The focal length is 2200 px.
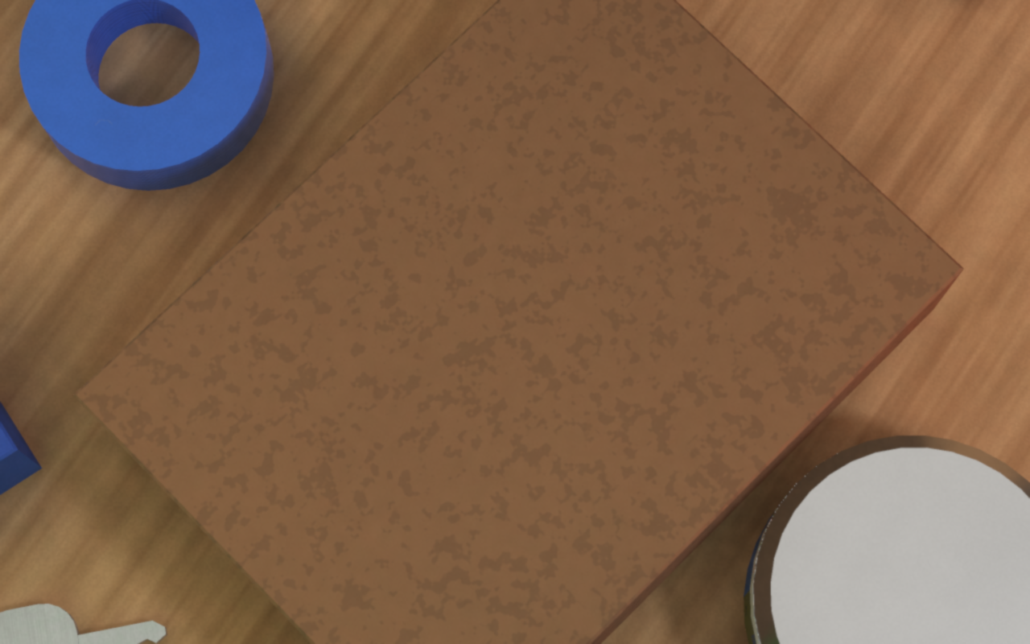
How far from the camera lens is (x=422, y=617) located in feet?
1.803

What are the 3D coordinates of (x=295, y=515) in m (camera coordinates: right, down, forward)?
(-0.055, 0.049, 0.556)

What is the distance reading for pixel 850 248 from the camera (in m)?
0.571

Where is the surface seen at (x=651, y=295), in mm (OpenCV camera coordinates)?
(35, -7, 568)

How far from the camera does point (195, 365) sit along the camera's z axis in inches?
22.24

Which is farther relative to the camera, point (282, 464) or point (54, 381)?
point (54, 381)

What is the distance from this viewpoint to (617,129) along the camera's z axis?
579 mm

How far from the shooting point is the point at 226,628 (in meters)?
0.596

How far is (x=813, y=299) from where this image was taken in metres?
0.568

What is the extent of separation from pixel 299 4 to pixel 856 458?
0.209m

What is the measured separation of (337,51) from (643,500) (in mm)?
168

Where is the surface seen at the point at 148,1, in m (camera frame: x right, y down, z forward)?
(-0.103, -0.090, 0.620)

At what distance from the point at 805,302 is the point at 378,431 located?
0.377ft

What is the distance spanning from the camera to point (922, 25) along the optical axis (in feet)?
2.084

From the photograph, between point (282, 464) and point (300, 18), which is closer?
point (282, 464)

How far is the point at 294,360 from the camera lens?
56.5 centimetres

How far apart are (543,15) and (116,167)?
0.126 m

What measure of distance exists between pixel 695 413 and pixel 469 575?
0.232 ft

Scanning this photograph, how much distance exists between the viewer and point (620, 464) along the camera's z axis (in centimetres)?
55.8

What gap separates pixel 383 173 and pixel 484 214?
0.095 feet
